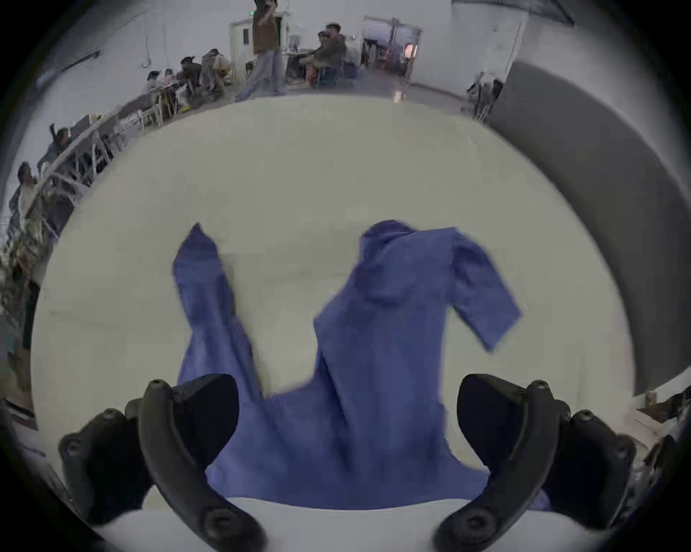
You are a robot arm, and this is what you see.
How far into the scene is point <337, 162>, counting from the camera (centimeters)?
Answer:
Roughly 32.0 centimeters from the viewpoint.
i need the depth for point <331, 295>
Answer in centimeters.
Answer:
19.6 centimeters, roughly.
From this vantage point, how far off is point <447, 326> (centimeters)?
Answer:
That's 18.9 centimeters.
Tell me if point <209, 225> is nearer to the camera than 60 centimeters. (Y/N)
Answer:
Y
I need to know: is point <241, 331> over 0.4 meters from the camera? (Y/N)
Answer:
N
